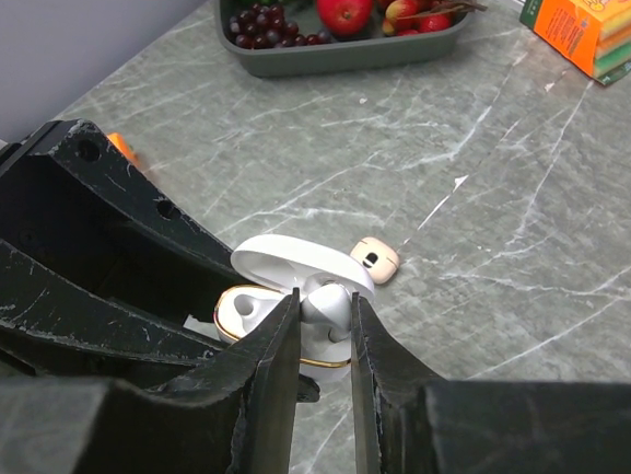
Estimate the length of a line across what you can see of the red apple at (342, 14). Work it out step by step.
True span: about 7.1 cm
Opposite edges: (318, 14), (370, 14)
Apparent span = 370 - 318 = 52 px
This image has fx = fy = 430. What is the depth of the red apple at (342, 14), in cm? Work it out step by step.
Distance = focal length * true span / apparent span = 430 * 7.1 / 52 = 58.7 cm
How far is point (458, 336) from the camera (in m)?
0.467
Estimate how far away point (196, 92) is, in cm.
61.9
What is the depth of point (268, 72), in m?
0.598
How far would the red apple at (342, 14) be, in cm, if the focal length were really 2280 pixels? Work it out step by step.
Distance = focal length * true span / apparent span = 2280 * 7.1 / 52 = 311.3 cm
